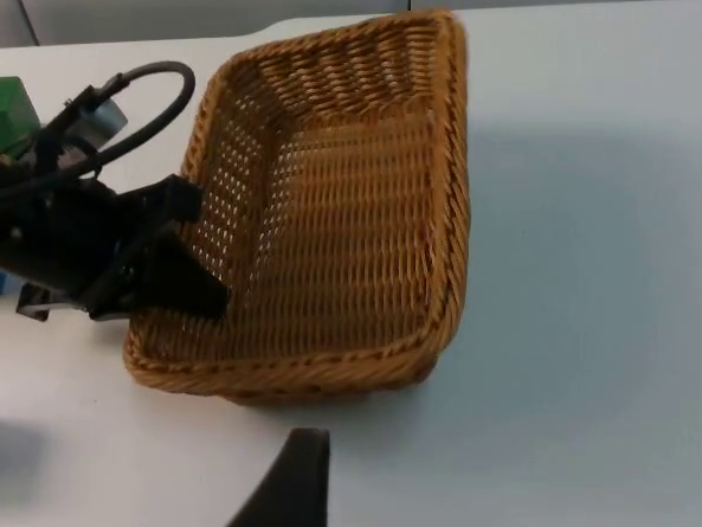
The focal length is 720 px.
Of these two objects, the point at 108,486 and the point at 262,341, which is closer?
the point at 108,486

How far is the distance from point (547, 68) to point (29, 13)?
0.539 metres

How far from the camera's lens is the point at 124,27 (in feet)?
2.630

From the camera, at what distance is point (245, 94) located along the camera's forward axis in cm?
57.4

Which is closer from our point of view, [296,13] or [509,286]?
[509,286]

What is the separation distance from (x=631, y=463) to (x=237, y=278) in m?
0.277

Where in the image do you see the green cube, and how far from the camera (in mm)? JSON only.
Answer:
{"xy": [6, 104], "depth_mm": 587}

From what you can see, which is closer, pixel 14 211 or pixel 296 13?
pixel 14 211

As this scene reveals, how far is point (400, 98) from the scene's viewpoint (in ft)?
1.924

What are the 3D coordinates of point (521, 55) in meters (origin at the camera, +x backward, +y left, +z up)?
(-0.699, -0.163, 0.199)

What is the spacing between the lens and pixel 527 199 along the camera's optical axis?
562mm

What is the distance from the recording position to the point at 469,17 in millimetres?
749

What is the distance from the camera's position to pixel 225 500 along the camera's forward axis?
402 mm

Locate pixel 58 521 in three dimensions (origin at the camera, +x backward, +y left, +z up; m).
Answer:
(-0.398, 0.161, -0.143)

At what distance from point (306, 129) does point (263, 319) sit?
0.199 metres

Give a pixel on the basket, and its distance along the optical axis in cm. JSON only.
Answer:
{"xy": [448, 160], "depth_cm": 43.0}

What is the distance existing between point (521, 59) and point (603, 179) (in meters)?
0.177

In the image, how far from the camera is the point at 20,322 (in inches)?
19.52

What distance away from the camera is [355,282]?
19.23 inches
